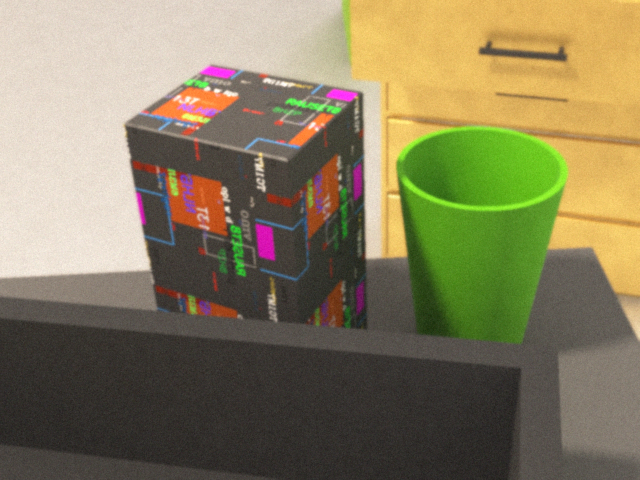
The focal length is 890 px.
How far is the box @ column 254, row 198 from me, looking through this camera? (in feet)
1.1
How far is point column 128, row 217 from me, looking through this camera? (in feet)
6.8
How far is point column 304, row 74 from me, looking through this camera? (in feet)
8.9
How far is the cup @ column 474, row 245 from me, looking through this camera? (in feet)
1.2
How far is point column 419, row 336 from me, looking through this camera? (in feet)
1.0
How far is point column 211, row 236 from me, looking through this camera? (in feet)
1.1
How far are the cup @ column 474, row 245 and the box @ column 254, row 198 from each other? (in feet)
0.3
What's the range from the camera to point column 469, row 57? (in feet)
4.3
